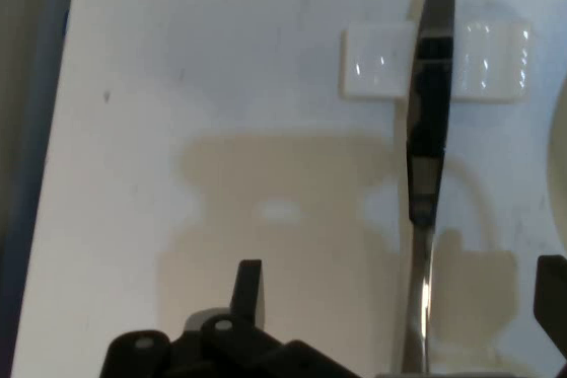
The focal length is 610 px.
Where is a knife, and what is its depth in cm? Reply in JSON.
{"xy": [429, 100], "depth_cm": 25.4}
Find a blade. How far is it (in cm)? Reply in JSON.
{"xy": [438, 14], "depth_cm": 25.4}
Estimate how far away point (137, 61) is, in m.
0.301
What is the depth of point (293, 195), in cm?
28.9
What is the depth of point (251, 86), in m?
0.290
